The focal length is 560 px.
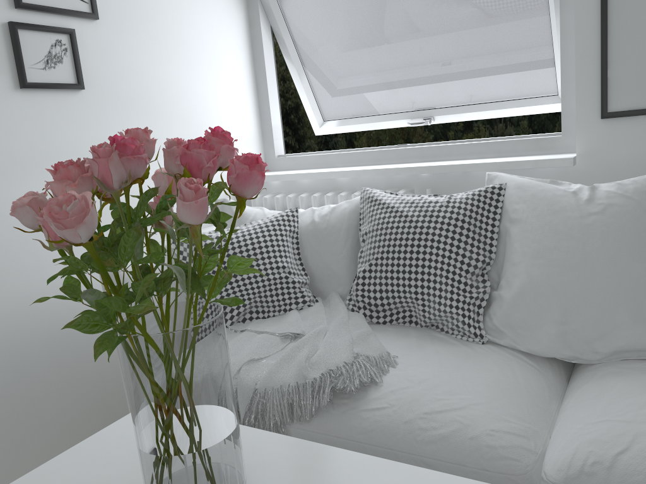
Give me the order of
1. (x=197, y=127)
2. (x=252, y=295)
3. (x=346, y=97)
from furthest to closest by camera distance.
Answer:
1. (x=346, y=97)
2. (x=197, y=127)
3. (x=252, y=295)

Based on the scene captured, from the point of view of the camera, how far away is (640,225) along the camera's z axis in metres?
1.45

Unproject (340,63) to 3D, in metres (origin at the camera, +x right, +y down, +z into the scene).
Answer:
(0.08, -0.86, 2.70)

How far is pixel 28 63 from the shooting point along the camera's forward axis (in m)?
1.72

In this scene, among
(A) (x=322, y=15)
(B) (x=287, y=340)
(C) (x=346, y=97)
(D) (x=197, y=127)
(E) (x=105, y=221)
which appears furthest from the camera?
(C) (x=346, y=97)

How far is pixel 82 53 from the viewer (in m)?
1.89

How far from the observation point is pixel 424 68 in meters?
2.55

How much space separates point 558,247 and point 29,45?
167 cm

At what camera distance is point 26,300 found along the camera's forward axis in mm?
1732

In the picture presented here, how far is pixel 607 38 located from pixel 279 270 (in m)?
1.30

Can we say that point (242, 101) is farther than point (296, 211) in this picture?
Yes

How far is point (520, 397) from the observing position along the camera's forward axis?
1.33 meters

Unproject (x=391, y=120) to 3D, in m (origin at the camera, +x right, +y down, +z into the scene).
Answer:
(0.34, -0.61, 2.77)

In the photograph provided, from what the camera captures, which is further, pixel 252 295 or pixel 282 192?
pixel 282 192

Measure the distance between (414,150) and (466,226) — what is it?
2.43ft

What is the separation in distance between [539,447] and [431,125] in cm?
578

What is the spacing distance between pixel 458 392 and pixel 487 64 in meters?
1.61

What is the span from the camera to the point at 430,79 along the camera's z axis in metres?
2.57

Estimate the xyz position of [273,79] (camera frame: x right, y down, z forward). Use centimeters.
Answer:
(-24, -78, 270)

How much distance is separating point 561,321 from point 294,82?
74.2 inches

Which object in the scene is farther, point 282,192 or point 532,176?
point 282,192

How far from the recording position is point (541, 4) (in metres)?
2.17

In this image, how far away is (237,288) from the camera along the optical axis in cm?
182
